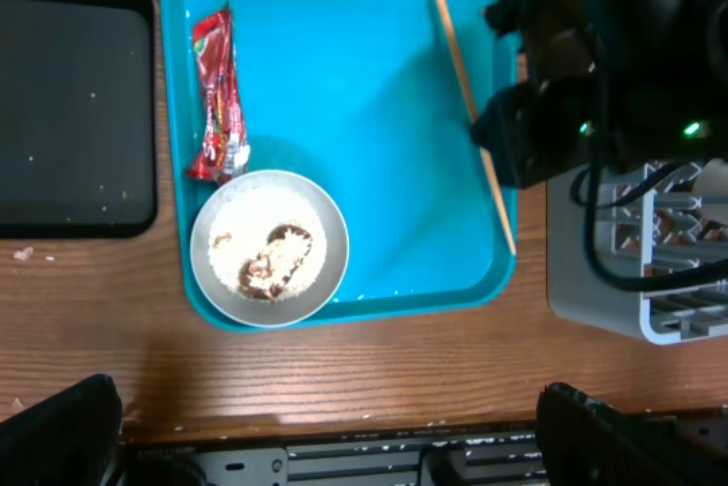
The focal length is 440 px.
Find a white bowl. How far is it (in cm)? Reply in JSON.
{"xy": [255, 312], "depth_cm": 34.6}
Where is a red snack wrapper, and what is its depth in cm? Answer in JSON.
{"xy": [219, 162], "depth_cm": 32.9}
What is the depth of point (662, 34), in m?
0.19
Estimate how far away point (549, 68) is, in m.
0.27
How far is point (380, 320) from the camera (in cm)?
40.8
